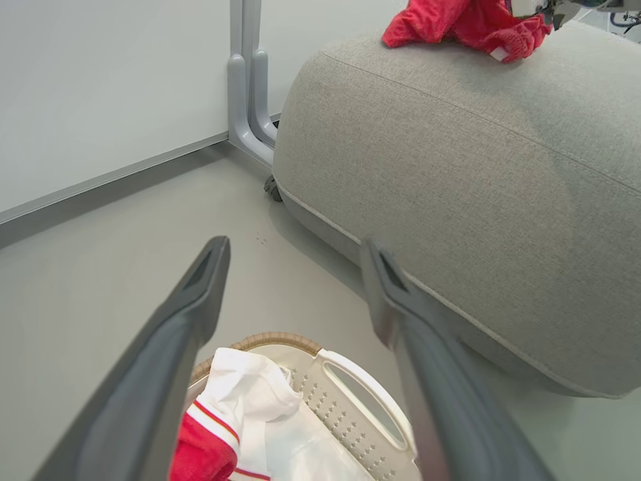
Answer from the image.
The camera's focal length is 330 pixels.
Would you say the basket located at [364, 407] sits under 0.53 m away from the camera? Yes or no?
yes

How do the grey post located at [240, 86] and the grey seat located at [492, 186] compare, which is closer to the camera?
grey seat

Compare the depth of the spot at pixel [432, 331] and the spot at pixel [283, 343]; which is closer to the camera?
spot at pixel [432, 331]

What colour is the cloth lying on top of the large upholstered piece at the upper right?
The cloth is red.

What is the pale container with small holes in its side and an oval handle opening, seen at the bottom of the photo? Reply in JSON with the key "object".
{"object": "laundry basket"}

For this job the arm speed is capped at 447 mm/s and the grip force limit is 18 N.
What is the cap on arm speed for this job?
The arm speed is capped at 447 mm/s.

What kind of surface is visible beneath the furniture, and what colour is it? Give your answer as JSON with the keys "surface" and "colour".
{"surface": "smooth floor", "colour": "grey"}

